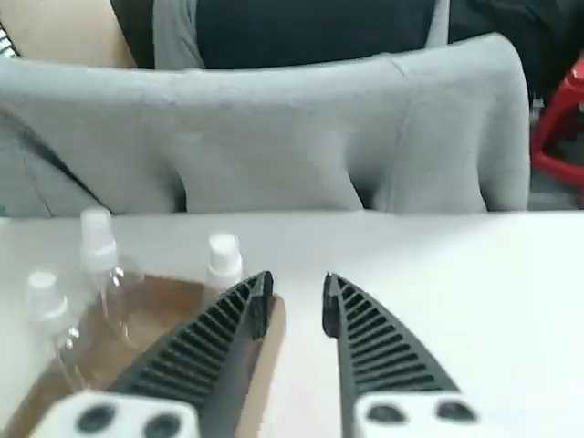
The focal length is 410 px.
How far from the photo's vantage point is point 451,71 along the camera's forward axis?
35.3 centimetres

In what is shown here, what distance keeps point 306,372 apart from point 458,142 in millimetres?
261

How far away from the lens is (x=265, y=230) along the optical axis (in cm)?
45.5

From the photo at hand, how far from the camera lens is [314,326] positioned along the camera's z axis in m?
0.363

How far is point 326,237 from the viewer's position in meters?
0.443

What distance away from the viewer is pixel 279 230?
0.454m

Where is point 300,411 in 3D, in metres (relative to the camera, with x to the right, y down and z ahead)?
(0.001, 0.145, 0.312)

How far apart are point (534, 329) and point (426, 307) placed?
89 mm

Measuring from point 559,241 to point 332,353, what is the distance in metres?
0.274

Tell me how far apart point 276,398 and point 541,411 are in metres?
0.197

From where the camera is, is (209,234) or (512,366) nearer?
(512,366)

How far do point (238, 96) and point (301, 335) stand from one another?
0.215 m

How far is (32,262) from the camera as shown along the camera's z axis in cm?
44.2

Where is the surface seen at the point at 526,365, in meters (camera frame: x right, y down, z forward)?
(0.182, 0.117, 0.330)

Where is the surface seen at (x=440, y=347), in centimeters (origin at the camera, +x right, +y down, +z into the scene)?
(11.7, 10.7, 34.4)

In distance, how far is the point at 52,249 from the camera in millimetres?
453

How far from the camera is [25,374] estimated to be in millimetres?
348

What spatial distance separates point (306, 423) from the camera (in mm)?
306

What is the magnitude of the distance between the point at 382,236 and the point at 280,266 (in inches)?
4.57

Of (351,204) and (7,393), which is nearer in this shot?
(7,393)
